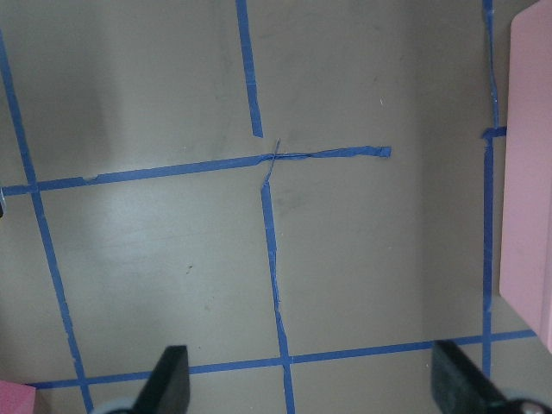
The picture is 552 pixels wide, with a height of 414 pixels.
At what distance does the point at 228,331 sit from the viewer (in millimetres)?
463

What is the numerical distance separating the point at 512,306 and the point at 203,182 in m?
0.35

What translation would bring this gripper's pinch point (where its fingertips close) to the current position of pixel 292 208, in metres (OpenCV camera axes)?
(0.005, -0.058, 0.269)

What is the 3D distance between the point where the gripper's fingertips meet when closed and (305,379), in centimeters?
35.0

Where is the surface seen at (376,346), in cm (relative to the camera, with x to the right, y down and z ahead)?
(11.6, 16.1, 46.8)

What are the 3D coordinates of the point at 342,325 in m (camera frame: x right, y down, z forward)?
(0.076, 0.135, 0.461)

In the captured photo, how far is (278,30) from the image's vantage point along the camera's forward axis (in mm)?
388

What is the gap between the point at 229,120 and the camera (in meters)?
0.41

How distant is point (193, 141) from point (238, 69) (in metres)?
0.09

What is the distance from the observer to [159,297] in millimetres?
453

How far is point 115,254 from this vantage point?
1.445ft

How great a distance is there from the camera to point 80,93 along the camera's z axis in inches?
15.79

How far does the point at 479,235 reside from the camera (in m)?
0.44

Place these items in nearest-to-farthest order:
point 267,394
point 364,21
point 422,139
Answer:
point 364,21 → point 422,139 → point 267,394

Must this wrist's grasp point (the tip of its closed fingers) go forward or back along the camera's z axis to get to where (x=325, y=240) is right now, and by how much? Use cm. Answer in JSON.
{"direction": "forward", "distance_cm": 27.7}

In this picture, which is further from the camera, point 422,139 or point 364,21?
point 422,139

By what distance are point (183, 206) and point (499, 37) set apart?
361 millimetres

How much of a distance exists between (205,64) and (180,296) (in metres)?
0.25

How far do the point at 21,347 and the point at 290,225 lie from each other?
0.35 meters

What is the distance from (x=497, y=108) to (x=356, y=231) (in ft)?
0.62

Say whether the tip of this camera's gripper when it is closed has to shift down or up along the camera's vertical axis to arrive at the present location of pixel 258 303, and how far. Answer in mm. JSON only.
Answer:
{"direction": "down", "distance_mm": 50}

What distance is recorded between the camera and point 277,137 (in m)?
0.41

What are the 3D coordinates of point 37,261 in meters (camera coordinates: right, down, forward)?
(-0.265, 0.059, 0.442)

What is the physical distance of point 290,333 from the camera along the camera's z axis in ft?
1.52

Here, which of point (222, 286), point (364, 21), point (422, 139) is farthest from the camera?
point (222, 286)

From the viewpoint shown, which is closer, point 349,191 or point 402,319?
point 349,191

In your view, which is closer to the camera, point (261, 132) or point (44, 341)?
point (261, 132)
